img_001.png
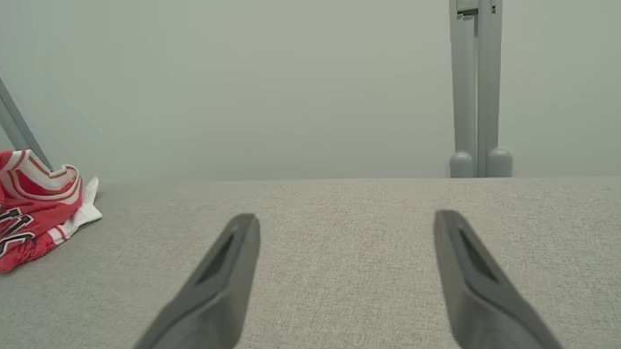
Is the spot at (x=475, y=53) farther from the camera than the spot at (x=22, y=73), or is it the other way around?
the spot at (x=22, y=73)
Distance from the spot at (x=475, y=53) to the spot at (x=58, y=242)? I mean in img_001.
60.9 cm
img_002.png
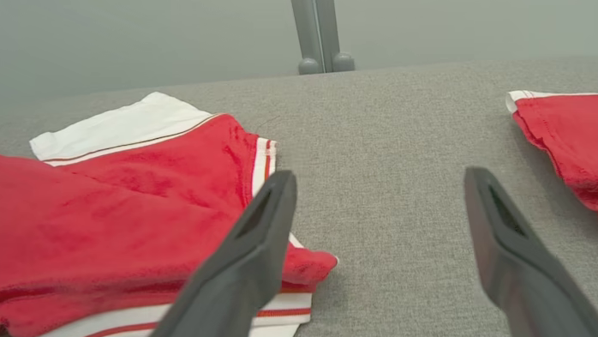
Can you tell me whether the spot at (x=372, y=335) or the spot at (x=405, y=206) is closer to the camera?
the spot at (x=372, y=335)
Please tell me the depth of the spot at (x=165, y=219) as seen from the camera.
28.4 cm
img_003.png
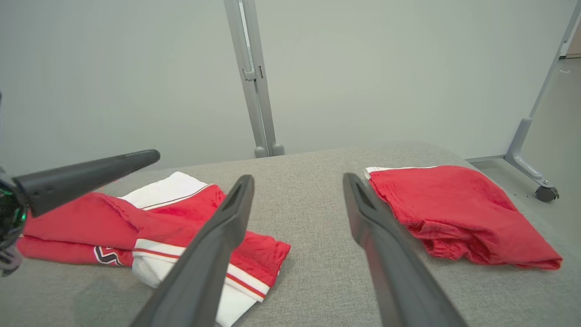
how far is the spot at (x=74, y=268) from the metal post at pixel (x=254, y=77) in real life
57.0 cm
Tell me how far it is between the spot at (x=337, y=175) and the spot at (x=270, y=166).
13.0 cm
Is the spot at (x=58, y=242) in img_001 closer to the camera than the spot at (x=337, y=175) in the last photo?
nope
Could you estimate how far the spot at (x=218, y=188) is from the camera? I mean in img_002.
32.1 cm
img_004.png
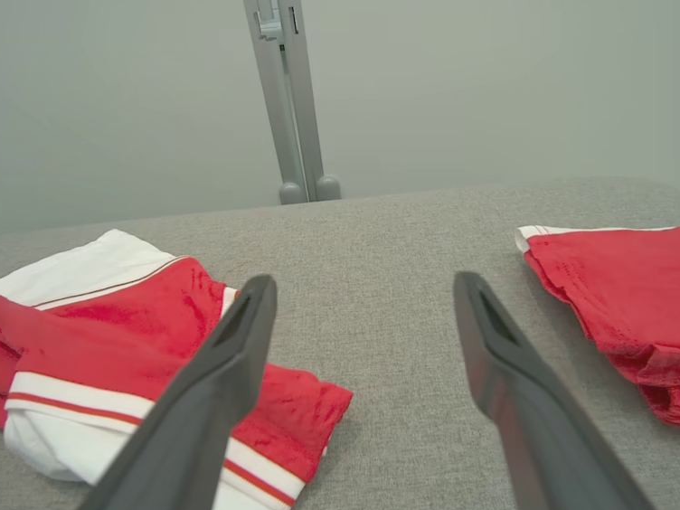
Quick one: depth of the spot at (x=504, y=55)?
62.0 cm
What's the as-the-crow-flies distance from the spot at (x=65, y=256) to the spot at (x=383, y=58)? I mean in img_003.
78.6 cm
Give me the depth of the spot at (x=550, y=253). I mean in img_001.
32.0 cm
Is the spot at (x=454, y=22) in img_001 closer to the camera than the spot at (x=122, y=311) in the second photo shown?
nope
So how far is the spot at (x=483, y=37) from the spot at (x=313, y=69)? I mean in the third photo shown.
49.3 cm
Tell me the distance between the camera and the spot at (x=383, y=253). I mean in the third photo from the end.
25.6 cm
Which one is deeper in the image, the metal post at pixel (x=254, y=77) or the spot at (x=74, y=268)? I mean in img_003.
the metal post at pixel (x=254, y=77)
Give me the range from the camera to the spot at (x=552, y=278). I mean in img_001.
29.7 cm
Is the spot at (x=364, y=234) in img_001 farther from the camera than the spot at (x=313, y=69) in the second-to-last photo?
nope
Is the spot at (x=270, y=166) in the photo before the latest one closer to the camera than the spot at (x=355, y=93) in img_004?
yep
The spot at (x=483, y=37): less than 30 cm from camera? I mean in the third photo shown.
nope
